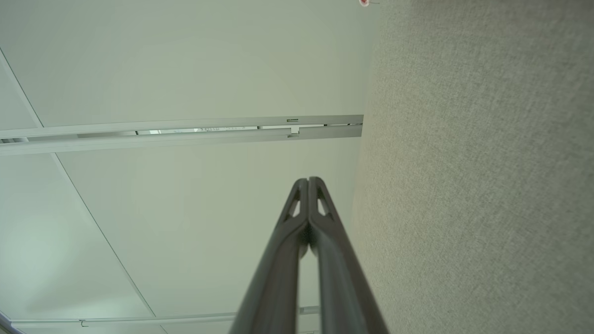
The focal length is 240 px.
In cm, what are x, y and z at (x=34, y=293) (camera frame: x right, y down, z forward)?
(-113.4, 54.8, 100.7)

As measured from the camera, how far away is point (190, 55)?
0.61m

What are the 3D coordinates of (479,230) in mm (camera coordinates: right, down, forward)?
(126, 44, 164)

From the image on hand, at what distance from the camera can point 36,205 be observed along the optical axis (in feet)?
2.57

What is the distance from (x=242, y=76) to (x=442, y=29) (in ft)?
1.79

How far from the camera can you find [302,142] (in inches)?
29.99

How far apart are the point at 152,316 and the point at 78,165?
82.0cm

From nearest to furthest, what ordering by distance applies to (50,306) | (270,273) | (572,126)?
(270,273)
(572,126)
(50,306)

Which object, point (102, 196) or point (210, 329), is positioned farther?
point (210, 329)

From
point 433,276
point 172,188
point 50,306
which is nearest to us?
point 433,276

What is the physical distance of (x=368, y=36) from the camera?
62.7 cm

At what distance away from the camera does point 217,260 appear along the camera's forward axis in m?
0.98

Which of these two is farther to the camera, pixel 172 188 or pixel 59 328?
pixel 59 328

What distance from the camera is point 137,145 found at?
711mm

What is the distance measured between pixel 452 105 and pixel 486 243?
0.10 m

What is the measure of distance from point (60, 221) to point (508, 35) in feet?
3.91

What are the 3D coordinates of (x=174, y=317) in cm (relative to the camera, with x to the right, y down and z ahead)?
(-58.1, 72.0, 115.7)

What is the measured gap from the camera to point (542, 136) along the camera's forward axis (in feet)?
0.39

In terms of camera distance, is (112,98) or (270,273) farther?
(112,98)

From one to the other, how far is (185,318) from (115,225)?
611mm

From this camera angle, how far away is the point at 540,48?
0.12 meters

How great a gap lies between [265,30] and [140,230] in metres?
0.79

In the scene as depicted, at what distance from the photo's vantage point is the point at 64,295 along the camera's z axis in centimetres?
102.0
